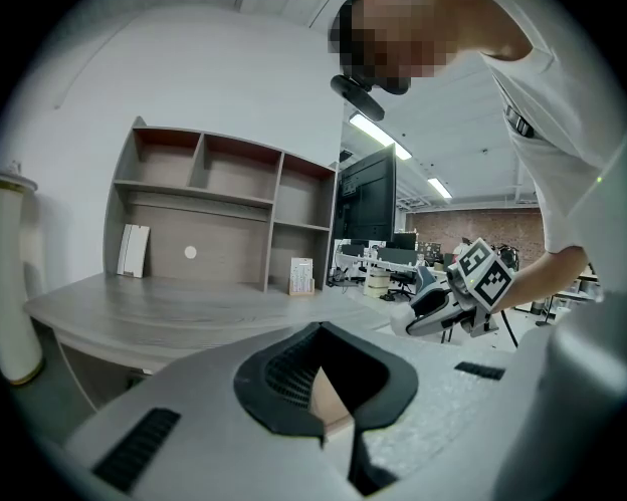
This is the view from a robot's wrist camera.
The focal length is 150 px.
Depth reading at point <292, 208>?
about 27.8 inches
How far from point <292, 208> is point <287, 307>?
about 18.1 inches
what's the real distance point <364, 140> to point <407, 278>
about 112.0 inches
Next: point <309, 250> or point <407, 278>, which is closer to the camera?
point <309, 250>
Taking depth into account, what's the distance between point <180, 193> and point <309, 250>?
about 24.2 inches
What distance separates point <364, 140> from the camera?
about 88.2 inches
